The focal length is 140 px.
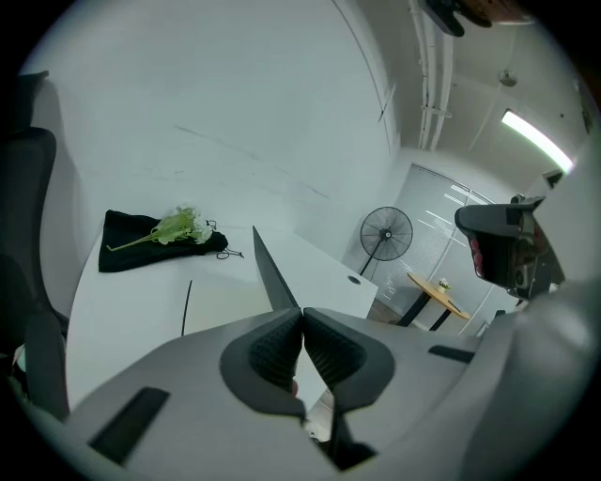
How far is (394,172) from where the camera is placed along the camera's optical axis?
2.073 m

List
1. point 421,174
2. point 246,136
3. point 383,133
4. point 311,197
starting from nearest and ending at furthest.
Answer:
point 246,136 < point 311,197 < point 383,133 < point 421,174

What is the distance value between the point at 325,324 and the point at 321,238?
121.4 centimetres

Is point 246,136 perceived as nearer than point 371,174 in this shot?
Yes

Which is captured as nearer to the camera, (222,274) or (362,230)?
(222,274)

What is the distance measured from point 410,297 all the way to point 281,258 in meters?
2.526

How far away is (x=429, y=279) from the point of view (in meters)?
1.757

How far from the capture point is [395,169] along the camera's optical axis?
2.058m

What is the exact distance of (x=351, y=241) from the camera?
2.142 meters

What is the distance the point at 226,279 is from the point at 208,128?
462mm

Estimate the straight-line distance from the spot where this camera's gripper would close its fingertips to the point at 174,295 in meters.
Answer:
0.255

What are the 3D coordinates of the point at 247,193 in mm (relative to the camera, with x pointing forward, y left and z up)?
(558, 224, 198)

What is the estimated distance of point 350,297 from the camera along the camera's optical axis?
454 mm

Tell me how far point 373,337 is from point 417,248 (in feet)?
8.519

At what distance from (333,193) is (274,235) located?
0.629 meters

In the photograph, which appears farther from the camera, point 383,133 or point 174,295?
point 383,133

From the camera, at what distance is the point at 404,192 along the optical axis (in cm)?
201.0

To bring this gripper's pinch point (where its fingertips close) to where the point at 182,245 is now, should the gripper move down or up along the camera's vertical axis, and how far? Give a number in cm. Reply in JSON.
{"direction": "up", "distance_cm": 4.0}

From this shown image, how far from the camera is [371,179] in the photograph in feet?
5.133

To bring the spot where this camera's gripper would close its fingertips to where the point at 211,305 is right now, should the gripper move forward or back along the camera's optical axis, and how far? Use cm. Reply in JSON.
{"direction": "forward", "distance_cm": 10.9}

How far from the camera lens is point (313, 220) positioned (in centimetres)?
103.3

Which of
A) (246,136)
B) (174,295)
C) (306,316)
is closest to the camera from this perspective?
(306,316)

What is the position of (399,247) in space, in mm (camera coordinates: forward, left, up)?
(1763, -1390, -104)

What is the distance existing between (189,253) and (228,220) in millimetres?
275

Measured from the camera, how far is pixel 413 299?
1.888m

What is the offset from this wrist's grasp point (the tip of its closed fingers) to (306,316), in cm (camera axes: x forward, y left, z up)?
(-1.4, 0.4, -0.2)

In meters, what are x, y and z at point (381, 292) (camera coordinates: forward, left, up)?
(2.210, -1.419, -0.922)
